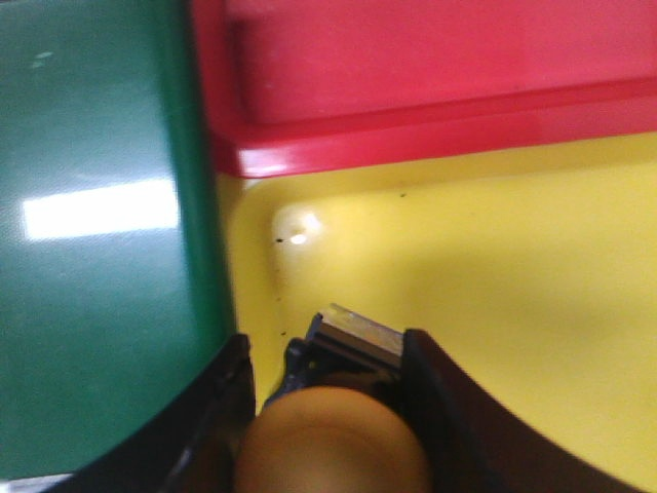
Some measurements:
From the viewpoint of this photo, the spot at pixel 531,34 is 22 cm away.
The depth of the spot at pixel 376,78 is 22 cm.
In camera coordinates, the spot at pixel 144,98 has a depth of 16 cm.
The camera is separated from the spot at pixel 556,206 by 22 cm.
